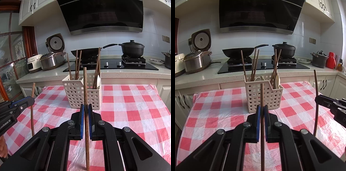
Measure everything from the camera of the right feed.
Q1. Check whether point x=212, y=82 lies at a greater depth than point x=222, y=104. Reply YES or NO.
A1. YES

Q2. Check whether the checked tablecloth at x=221, y=110 lies at a greater depth than point x=222, y=80. Reply YES or NO.
A2. NO

Q3. Check whether point x=211, y=62 lies at a greater depth than point x=289, y=73. Reply YES or NO.
A3. YES

Q4. How far does point x=236, y=64 sit from the checked tablecloth at x=221, y=110? Measure in centimetres.
A4. 44.2 cm

